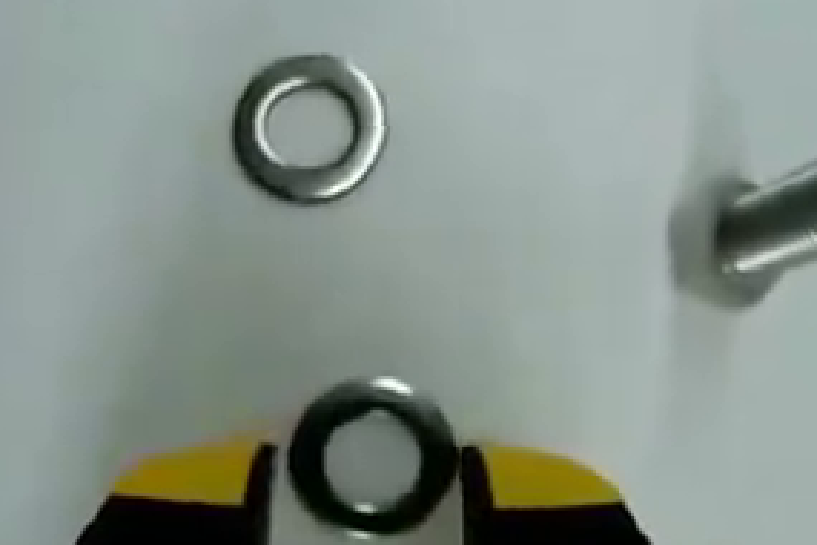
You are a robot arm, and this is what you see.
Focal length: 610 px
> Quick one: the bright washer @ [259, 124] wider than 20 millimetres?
yep
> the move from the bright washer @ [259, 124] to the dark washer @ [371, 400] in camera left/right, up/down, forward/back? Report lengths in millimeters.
right: 25 millimetres, down: 60 millimetres, back: 16 millimetres
